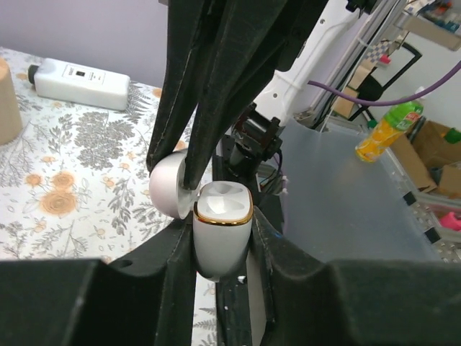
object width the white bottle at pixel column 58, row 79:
7.6 centimeters.
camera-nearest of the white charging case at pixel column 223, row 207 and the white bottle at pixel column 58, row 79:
The white charging case.
